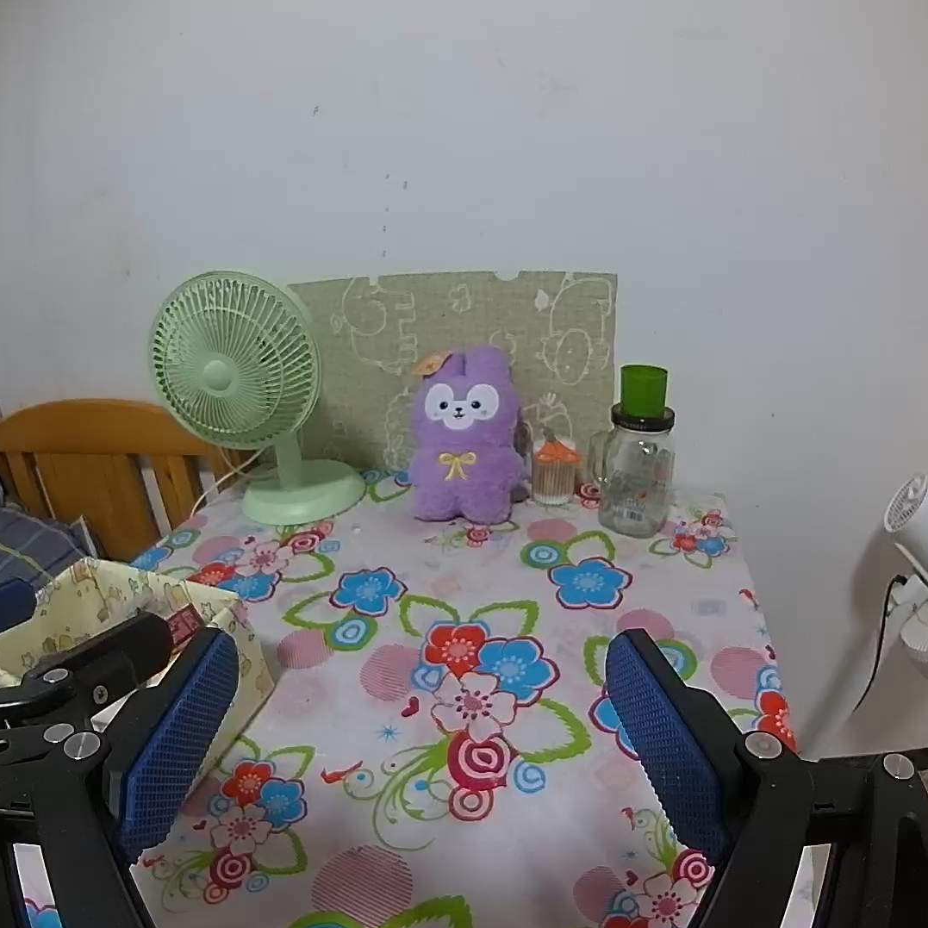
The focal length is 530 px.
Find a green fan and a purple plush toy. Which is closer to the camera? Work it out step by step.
Green fan: pixel (235, 358), depth ≈ 52.9 cm
Purple plush toy: pixel (465, 467), depth ≈ 60.8 cm
Compare the depths: 52.9 < 60.8
Closer to the camera: green fan
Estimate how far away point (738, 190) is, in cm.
48.2
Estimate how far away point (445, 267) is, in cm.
64.3
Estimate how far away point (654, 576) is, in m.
0.497
